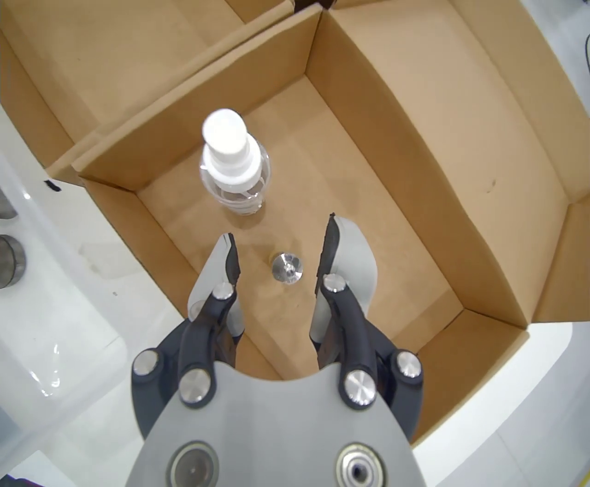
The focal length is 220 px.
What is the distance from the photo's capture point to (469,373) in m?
0.183

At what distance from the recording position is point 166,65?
7.93 inches

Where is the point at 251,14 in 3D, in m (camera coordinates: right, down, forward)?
(-0.034, -0.200, 0.191)

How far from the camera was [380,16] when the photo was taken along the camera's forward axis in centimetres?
17.0

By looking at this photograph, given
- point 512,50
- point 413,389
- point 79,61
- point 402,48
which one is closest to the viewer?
point 413,389

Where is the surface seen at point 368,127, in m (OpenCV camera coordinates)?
(0.072, -0.094, 0.195)

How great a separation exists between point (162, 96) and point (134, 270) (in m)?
0.154

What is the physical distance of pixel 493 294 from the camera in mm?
193

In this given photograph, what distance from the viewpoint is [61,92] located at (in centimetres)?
19.0

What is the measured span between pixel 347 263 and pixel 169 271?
0.135 meters

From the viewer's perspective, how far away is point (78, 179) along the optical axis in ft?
0.489

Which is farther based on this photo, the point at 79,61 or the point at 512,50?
the point at 512,50

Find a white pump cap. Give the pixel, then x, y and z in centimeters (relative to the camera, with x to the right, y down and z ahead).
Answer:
(232,162), at (-2.2, -2.8, 8.7)

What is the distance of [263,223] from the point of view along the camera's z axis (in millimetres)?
214

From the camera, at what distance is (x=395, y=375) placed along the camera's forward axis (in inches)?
2.52

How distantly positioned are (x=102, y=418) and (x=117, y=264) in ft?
0.518

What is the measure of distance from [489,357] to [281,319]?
19.4 cm

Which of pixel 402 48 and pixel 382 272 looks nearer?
pixel 402 48
